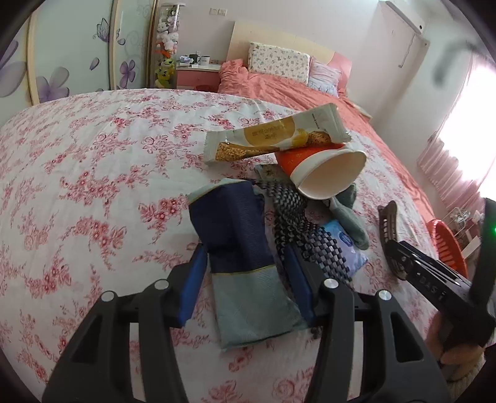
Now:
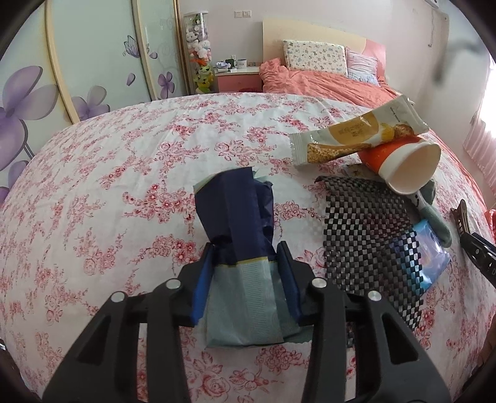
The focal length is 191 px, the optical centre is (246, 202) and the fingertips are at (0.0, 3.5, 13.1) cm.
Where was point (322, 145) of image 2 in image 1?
[232, 144]
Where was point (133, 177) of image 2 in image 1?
[71, 164]
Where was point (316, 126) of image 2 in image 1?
[243, 126]
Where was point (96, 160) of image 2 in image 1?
[44, 145]
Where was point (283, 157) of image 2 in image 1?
[199, 153]
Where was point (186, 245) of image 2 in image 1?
[101, 226]
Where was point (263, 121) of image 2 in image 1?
[193, 119]
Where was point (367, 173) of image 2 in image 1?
[280, 174]
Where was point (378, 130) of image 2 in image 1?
[292, 135]
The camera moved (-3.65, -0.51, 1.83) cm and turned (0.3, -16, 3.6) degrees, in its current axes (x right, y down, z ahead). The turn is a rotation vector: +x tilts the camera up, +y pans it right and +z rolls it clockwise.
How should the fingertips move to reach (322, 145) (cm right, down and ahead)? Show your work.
In image 1: (232, 144)
Lens distortion: too large to triangulate
Depth ≈ 16.5 cm
Right of the camera ≈ 7.1 cm
Down from the camera ≈ -5.4 cm
Offset = (right, down, depth) - fingertips = (7.1, -5.4, 16.5) - (0.0, 3.5, 13.1) = (7.1, -8.9, 3.4) cm
Between the fingers? no
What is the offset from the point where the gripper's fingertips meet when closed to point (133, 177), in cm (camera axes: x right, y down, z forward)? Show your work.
In image 1: (71, 164)
Lens distortion: too large to triangulate
Depth ≈ 18.6 cm
Right of the camera ≈ -12.7 cm
Down from the camera ≈ -2.8 cm
Offset = (right, down, depth) - fingertips = (-12.7, -2.8, 18.6) - (0.0, 3.5, 13.1) = (-12.7, -6.3, 5.5) cm
Between the fingers? no
